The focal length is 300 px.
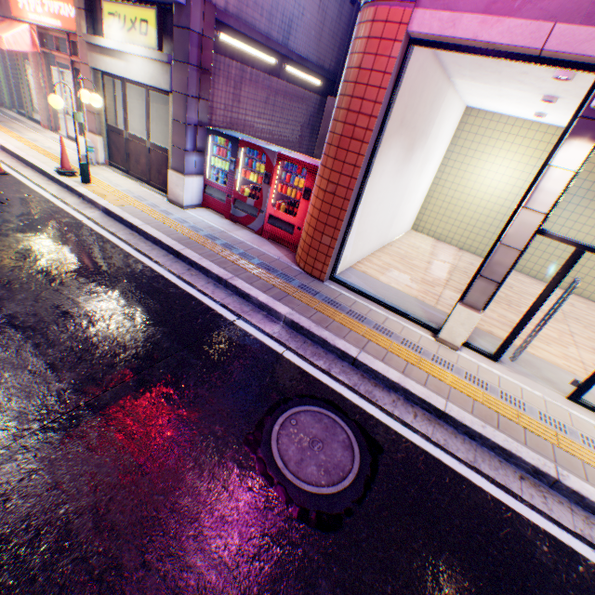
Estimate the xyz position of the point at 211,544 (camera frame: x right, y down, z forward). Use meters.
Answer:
(-0.71, 2.04, 2.46)

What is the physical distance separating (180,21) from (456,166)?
30.7ft

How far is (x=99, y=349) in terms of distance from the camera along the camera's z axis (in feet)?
12.6

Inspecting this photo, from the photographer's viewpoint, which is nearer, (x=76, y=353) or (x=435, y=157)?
(x=76, y=353)

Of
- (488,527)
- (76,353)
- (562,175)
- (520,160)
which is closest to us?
(488,527)

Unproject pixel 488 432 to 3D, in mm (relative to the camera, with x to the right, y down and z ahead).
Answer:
(2529, 1790, 3938)

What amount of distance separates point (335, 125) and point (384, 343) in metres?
3.97

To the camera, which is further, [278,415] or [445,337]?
[445,337]

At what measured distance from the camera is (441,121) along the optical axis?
838 cm

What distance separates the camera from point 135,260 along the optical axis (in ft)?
19.0

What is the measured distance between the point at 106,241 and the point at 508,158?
12.0 meters

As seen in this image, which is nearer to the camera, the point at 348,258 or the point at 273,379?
the point at 273,379

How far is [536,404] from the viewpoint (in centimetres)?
467

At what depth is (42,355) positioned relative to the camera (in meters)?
3.56

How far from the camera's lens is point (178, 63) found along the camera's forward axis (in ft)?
21.9

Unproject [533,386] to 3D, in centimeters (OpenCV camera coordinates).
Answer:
(402, 151, 507)

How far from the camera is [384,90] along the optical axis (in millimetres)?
4641

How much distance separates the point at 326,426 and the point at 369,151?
451 cm

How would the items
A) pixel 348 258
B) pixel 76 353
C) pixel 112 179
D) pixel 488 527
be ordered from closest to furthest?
1. pixel 488 527
2. pixel 76 353
3. pixel 348 258
4. pixel 112 179

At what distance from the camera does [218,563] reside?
7.77 feet

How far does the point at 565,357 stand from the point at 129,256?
9191 millimetres

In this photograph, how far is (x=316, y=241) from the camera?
6.19m

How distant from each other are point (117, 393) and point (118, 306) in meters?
1.70
